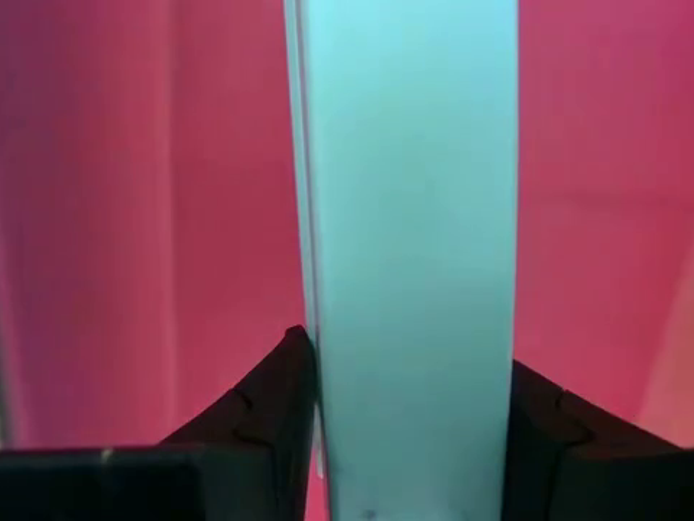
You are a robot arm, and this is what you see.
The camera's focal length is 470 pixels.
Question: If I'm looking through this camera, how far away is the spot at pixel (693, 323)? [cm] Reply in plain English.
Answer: The spot at pixel (693, 323) has a depth from the camera of 15.8 centimeters.

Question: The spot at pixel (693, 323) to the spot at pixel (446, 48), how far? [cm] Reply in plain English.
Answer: Straight-line distance, the spot at pixel (693, 323) to the spot at pixel (446, 48): 14.6 centimeters.

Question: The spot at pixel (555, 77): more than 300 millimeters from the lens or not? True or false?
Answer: false

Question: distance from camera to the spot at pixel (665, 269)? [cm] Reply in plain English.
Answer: The depth of the spot at pixel (665, 269) is 15.3 centimeters.

